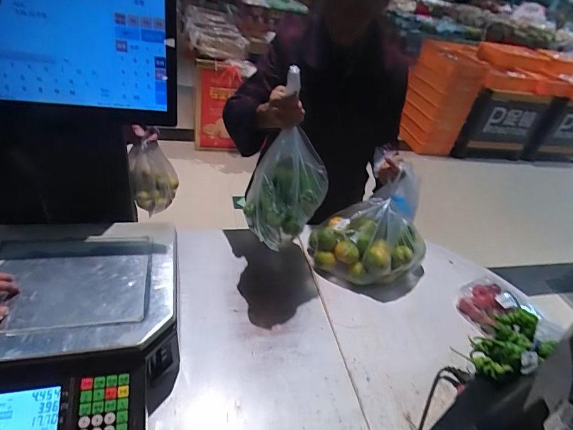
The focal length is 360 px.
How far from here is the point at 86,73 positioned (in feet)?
1.881

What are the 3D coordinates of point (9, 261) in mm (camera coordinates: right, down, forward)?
(-485, 81, 639)

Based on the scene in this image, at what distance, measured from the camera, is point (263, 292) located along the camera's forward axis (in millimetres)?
870

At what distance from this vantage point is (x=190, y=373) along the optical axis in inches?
27.23

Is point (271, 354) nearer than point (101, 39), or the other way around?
point (101, 39)

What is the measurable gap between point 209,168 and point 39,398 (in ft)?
7.922

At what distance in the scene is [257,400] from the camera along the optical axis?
676 mm

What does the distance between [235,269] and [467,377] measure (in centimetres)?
55.6

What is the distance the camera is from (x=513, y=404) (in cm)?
57.7

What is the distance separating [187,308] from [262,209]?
28.3cm

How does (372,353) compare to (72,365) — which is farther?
(372,353)

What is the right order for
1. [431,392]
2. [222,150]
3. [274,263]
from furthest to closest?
1. [222,150]
2. [274,263]
3. [431,392]

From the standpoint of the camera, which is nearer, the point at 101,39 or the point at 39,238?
the point at 101,39

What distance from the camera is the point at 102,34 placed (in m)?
0.573

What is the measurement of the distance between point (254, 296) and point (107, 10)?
618 mm

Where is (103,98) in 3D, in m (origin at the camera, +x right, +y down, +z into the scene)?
(-0.294, -0.187, 0.585)

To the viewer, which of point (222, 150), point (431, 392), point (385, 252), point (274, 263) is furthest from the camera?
point (222, 150)

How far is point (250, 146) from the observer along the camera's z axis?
0.895 meters

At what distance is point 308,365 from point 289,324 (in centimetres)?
10.0

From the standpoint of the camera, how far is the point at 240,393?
2.234ft

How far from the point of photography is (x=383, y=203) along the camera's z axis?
89.4 cm

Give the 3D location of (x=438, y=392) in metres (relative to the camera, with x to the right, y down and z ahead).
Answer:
(0.306, 0.358, 0.734)

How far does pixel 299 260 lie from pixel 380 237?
219 mm
